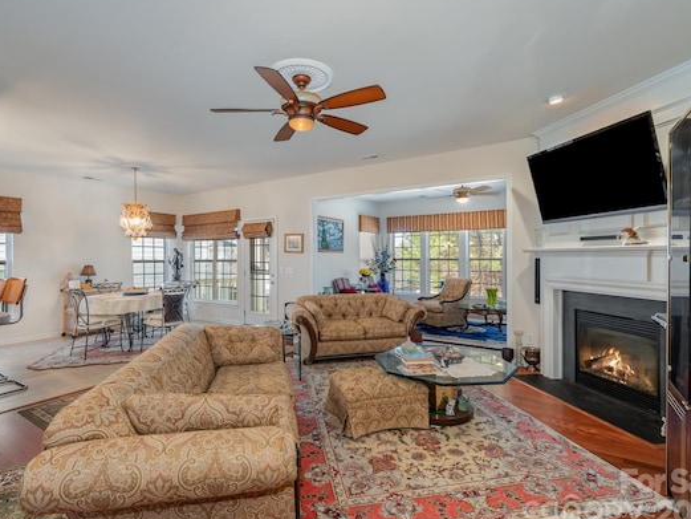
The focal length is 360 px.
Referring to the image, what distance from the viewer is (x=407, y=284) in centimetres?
891

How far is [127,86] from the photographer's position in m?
2.95

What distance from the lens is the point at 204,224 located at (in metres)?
7.51

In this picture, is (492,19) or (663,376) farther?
(663,376)

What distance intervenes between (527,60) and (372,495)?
10.1 feet

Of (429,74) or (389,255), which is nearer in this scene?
(429,74)

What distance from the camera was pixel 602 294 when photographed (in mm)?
3567

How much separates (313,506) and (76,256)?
6.46 meters

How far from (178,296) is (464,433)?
440 cm

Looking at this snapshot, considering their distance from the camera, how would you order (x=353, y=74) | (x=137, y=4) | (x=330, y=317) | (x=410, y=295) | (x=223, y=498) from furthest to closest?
1. (x=410, y=295)
2. (x=330, y=317)
3. (x=353, y=74)
4. (x=137, y=4)
5. (x=223, y=498)

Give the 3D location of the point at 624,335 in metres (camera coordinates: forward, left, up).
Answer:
(3.50, -2.62, -0.72)

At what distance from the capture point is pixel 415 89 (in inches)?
123

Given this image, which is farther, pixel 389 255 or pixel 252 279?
pixel 389 255

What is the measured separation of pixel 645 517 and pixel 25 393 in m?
5.00

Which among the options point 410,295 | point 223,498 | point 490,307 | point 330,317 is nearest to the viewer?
point 223,498

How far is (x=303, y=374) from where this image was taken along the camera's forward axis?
405 centimetres

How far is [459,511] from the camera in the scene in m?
1.89

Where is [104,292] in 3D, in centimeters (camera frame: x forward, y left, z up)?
(601, 413, -57)

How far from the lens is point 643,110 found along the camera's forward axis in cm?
318

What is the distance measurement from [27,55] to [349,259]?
6387 millimetres

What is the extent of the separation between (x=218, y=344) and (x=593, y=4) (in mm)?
3384

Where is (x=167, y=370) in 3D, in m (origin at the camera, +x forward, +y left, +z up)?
(1.99, 1.00, -0.63)

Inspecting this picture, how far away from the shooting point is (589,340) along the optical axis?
12.6ft
